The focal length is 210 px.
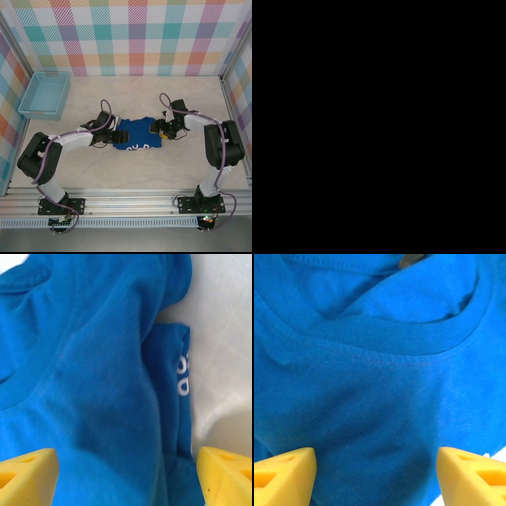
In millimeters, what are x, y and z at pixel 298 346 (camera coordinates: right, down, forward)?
(-39, -16, 97)

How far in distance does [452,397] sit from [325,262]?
0.341 feet

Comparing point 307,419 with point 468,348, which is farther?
point 468,348

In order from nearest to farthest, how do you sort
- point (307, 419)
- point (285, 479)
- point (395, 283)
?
point (285, 479), point (307, 419), point (395, 283)

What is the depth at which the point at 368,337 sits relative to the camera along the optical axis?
4.13 inches

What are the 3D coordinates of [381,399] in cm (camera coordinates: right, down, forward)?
(0.1, 1.0, 10.4)

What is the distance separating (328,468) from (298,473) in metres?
0.024

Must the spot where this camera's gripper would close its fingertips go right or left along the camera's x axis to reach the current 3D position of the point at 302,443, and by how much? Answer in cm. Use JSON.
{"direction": "left", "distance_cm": 3.3}

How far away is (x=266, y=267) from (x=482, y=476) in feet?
0.425

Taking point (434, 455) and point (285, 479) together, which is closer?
point (285, 479)

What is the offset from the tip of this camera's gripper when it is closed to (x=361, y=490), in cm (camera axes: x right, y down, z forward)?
(-0.7, 1.7, 0.4)

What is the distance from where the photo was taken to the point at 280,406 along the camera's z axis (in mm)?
89

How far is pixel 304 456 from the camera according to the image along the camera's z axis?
8.0 cm

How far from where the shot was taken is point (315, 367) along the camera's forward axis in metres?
0.096

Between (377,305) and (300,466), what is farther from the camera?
(377,305)

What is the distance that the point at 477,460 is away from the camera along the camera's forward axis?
0.076 m

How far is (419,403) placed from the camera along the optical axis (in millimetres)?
111

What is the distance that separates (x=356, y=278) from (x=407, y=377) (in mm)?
65

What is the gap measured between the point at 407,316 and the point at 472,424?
0.078m

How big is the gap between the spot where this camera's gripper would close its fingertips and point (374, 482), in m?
0.015

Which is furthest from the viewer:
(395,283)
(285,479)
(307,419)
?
(395,283)

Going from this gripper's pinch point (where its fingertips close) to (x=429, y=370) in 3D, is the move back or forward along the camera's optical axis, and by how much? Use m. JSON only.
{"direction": "forward", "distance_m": 0.021}

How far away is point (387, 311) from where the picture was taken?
0.113 meters

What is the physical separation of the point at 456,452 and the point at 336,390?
0.059 meters

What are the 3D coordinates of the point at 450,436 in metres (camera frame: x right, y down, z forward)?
(0.041, 0.033, 0.119)

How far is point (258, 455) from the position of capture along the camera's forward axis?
9.7 centimetres

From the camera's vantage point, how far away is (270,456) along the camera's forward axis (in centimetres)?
9.8
